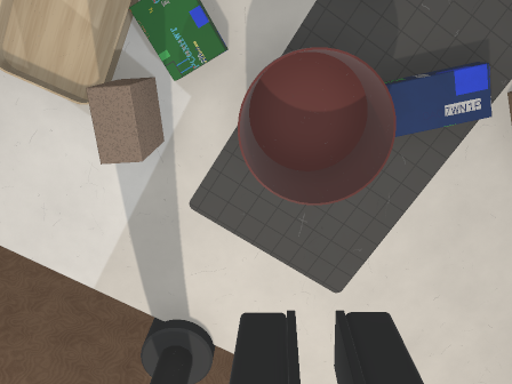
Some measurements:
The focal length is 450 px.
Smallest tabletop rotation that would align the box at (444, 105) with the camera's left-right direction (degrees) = 13
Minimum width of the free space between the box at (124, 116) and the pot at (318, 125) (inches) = 3
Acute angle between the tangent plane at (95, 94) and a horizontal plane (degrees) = 2
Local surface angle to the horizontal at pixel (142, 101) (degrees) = 90
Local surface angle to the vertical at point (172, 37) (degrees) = 90
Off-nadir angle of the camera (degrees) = 18
